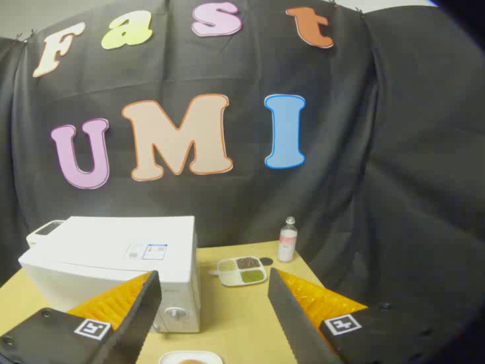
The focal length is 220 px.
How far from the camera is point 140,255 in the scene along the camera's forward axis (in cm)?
39.0

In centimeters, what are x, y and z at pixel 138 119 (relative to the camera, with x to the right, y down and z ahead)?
(-34.7, -24.7, 63.7)

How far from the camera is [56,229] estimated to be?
0.434 meters

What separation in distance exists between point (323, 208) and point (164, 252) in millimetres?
702

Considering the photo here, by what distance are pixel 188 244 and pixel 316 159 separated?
1.969 feet

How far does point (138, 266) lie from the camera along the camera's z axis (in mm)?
352

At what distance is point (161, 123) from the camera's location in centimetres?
65.7

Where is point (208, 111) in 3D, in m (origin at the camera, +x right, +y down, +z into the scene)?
(-0.107, -0.273, 0.678)

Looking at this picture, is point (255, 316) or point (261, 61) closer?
point (255, 316)

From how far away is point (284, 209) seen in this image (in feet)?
2.744

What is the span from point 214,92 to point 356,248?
38.83 inches

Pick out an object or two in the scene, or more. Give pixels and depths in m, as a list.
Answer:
- wooden table [238, 319]: 0.462 m
- white microwave oven [119, 259]: 0.367 m
- white divided dish [242, 270]: 0.680 m
- small bottle [288, 240]: 0.704 m

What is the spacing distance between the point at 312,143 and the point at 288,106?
186mm

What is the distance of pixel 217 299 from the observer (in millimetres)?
543

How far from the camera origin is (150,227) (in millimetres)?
518

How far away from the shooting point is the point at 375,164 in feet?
2.609

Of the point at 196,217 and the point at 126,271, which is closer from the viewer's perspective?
the point at 126,271

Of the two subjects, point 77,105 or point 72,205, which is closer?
point 77,105
